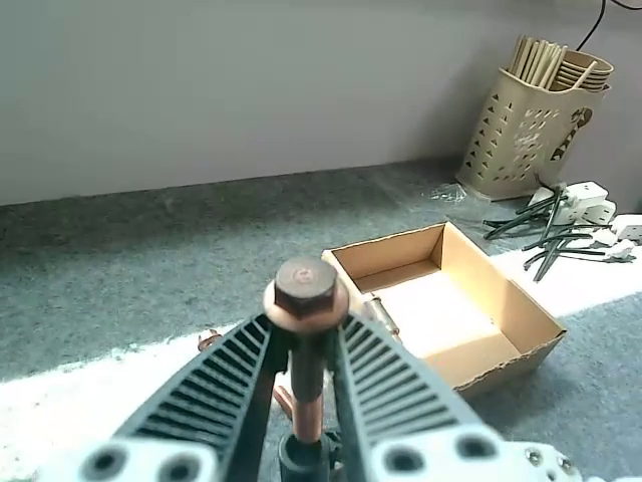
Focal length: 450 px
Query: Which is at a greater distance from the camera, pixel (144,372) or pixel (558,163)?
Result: Pixel (558,163) is the farther one.
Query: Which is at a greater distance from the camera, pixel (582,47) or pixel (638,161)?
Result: Pixel (638,161) is the farther one.
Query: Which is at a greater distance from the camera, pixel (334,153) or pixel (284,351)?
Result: Pixel (334,153) is the farther one.
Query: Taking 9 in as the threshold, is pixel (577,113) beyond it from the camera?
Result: Yes.
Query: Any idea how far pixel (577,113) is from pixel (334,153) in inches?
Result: Best guess: 11.7 in.
